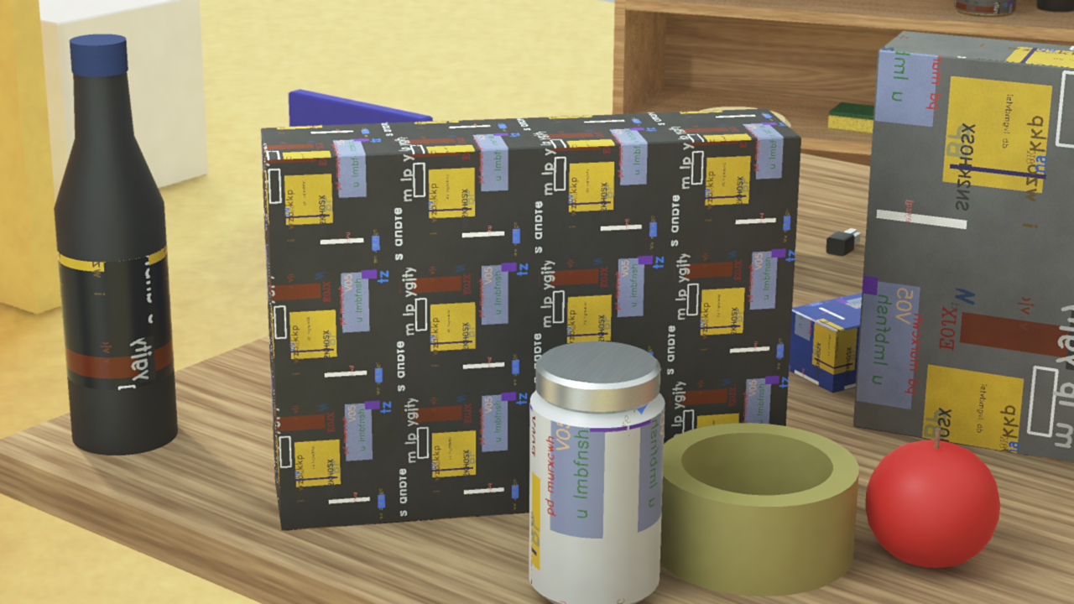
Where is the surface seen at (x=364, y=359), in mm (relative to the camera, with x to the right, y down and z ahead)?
(-87, 29, 995)

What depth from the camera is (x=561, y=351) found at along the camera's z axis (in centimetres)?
93.6

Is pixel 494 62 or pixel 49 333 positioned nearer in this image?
pixel 49 333

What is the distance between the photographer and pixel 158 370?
3.622 feet

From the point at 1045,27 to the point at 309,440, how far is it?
190.8 cm

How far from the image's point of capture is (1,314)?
375.7cm

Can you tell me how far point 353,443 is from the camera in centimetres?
101.0

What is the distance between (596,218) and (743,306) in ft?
0.310

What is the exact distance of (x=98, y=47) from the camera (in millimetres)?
1044

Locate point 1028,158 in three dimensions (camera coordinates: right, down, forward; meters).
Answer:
(0.265, -0.078, 1.063)

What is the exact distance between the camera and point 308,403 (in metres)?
0.998

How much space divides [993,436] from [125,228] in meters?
0.499

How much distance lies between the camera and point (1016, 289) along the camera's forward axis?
1088 mm

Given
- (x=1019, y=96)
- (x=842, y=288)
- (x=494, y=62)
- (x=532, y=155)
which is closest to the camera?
(x=532, y=155)

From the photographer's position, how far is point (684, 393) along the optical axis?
3.392 ft

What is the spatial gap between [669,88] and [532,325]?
7.027ft

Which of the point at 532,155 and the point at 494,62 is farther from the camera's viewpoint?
the point at 494,62
